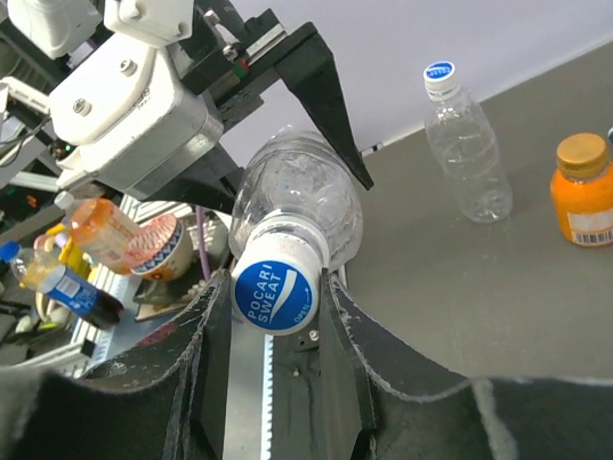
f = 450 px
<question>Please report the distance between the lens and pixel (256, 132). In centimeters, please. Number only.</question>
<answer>81.1</answer>
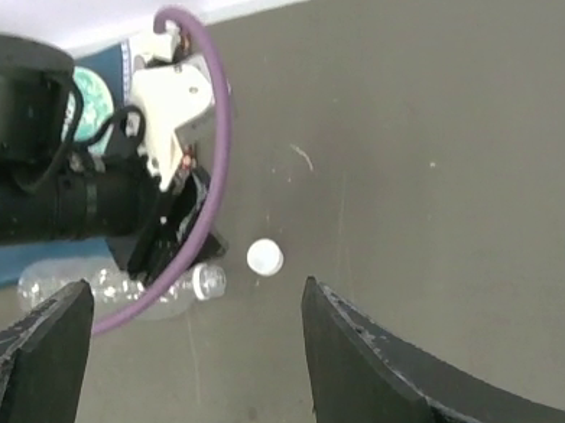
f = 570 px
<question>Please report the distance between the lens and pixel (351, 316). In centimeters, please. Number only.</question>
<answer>11.8</answer>
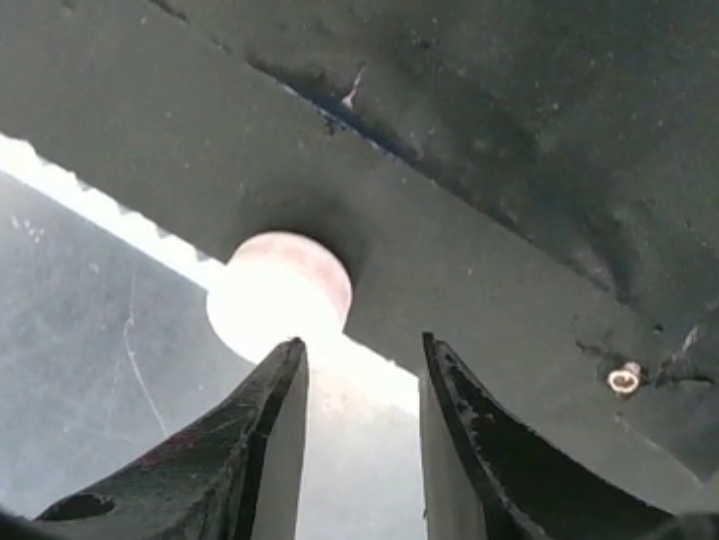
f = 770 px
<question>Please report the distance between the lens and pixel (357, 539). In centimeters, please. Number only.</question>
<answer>25.4</answer>
